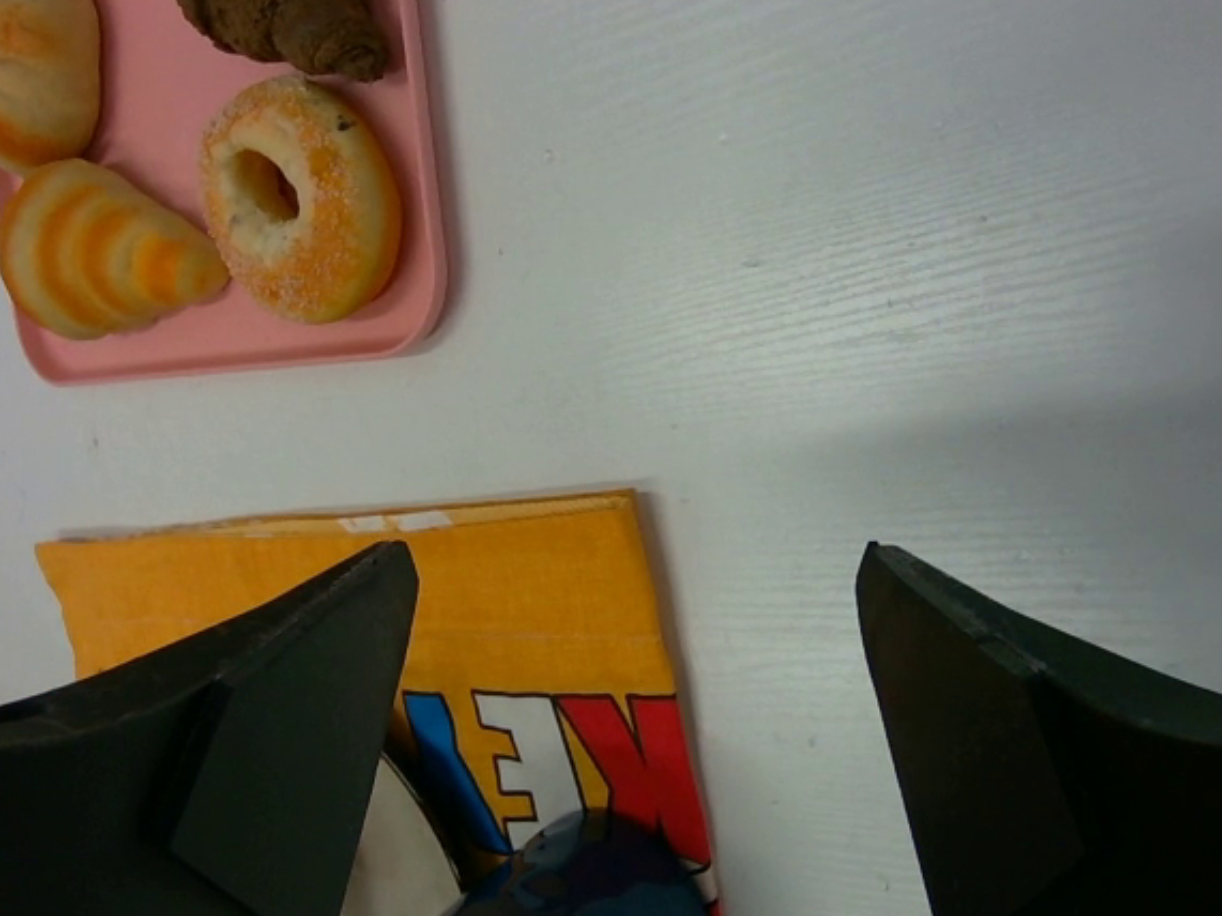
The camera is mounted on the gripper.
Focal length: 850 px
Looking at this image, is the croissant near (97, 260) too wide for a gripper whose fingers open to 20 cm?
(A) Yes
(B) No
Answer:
B
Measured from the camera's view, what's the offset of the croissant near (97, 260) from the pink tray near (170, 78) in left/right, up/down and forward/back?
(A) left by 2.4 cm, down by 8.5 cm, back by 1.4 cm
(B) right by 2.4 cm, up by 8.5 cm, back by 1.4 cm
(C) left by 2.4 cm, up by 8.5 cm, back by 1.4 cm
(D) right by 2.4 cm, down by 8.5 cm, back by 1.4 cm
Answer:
A
